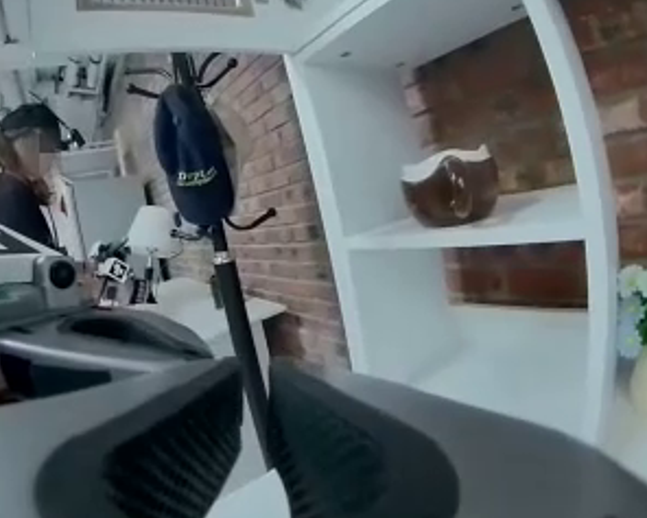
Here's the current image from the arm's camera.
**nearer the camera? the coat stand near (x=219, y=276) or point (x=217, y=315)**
I'd say the coat stand near (x=219, y=276).

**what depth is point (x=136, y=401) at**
About 6.9 cm.

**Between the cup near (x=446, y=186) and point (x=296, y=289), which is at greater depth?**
That's point (x=296, y=289).

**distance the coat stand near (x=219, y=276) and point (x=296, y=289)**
Straight line: 40.2 cm.

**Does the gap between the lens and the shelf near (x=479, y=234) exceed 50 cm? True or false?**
False.

